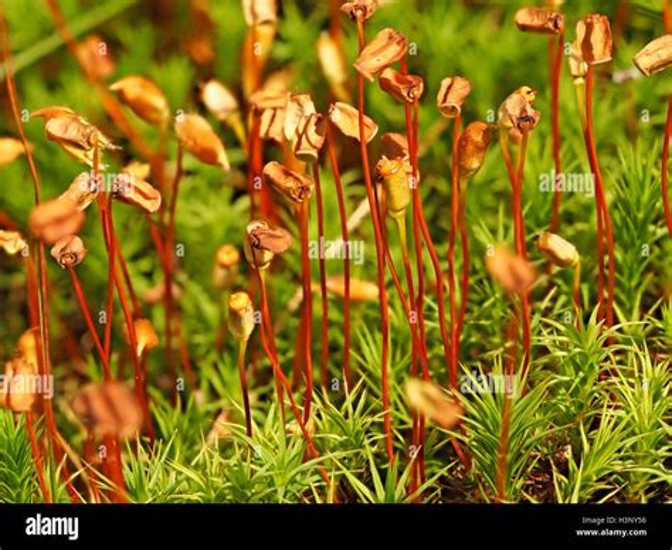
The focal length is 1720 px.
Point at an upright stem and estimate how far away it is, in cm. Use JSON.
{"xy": [379, 261], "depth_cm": 14.6}
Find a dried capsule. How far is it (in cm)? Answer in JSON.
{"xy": [74, 133], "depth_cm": 14.2}
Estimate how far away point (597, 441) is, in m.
0.144
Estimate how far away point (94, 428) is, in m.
0.152
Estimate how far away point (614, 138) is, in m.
0.171
